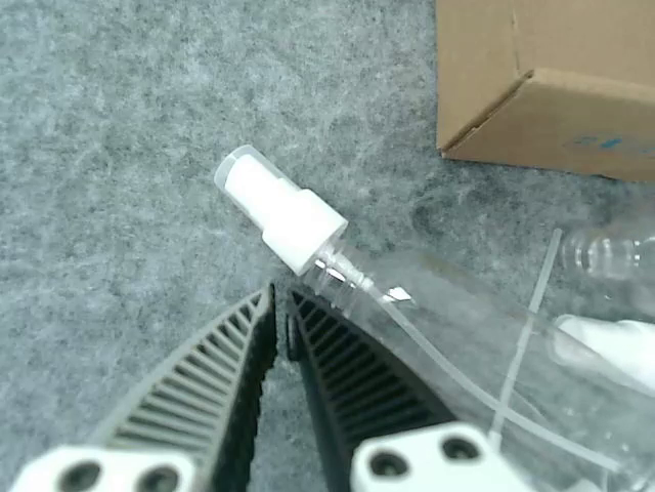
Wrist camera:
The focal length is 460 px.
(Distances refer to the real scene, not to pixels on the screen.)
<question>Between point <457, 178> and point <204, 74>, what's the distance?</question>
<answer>That's roughly 9.2 centimetres.</answer>
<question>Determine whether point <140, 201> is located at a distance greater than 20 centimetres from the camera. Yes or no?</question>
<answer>no</answer>
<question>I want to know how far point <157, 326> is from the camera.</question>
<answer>That's 13.8 centimetres.</answer>
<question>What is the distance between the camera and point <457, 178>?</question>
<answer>Estimated at 16.0 centimetres.</answer>
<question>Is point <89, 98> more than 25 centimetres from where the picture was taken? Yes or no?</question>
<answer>no</answer>
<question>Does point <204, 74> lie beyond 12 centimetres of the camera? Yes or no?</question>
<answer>yes</answer>
